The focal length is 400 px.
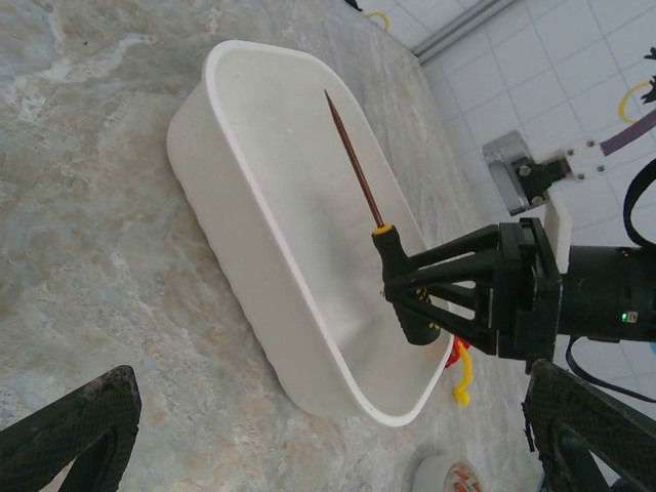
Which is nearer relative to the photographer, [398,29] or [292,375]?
[292,375]

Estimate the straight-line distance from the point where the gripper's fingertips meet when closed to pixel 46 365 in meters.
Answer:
0.14

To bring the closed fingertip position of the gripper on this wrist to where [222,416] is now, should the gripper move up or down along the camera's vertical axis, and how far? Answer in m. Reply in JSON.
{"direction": "down", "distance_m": 0.058}

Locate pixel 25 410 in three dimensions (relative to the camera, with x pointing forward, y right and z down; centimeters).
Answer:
(15.4, -11.7, 6.3)

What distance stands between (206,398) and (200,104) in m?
0.15

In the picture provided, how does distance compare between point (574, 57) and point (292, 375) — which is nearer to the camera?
point (292, 375)

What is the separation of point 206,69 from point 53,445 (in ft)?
0.60

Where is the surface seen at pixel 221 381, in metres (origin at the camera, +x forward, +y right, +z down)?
(0.222, -0.058, 0.074)

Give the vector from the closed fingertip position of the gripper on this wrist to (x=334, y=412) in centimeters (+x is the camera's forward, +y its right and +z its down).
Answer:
(13.1, 0.3, 6.0)

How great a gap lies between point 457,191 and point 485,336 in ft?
1.56

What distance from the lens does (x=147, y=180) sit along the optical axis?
0.753ft

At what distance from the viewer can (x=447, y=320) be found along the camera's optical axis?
0.26 metres

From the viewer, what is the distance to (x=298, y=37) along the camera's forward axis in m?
0.43

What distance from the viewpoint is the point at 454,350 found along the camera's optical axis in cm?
40.8

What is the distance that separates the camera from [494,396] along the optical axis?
50.1 centimetres

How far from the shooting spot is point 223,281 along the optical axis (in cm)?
24.6

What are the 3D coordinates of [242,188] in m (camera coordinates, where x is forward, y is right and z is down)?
(0.200, -0.042, -0.030)

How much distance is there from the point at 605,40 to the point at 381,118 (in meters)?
0.46

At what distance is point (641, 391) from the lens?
0.67m

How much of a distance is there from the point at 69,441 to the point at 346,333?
0.837ft

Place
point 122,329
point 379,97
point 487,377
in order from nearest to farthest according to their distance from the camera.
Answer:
point 122,329 < point 487,377 < point 379,97

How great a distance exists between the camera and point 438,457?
334mm

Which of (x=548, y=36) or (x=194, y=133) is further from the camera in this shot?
(x=548, y=36)

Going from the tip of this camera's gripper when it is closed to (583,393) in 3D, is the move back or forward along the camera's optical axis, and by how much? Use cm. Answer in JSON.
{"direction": "back", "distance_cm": 2.0}

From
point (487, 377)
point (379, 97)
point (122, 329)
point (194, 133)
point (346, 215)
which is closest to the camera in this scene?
point (122, 329)

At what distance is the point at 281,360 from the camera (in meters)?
0.23

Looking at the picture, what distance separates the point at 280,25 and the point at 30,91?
280mm
